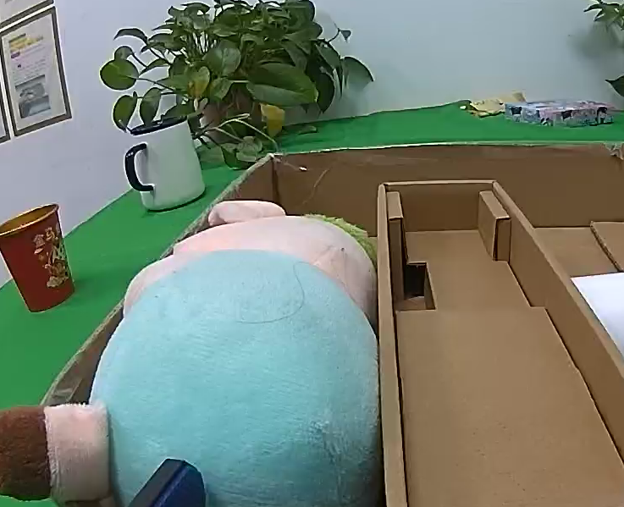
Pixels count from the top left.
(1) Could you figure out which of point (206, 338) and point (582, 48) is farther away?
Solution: point (582, 48)
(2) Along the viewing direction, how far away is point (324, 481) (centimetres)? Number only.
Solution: 12.3
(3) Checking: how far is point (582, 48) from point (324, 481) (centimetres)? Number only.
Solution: 120.8
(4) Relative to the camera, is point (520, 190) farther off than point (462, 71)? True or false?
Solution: False
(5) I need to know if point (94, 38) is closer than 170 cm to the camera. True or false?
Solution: True
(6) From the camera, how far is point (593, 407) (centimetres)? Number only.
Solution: 15.5
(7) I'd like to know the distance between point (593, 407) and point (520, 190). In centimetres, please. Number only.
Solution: 27.6
